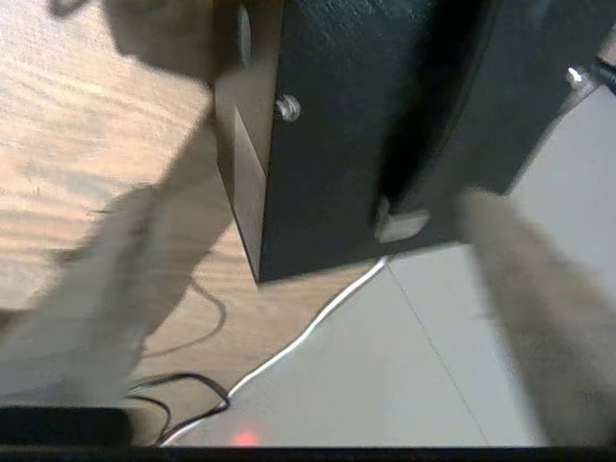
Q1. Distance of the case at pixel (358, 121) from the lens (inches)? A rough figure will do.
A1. 8 inches

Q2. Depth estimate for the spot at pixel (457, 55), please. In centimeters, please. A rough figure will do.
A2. 19 centimeters

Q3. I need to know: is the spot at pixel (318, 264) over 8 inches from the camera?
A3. Yes

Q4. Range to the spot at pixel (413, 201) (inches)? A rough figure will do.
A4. 10 inches

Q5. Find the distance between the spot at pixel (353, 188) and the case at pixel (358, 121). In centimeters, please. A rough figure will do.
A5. 5 centimeters

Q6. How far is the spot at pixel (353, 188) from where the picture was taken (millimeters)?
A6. 242 millimeters

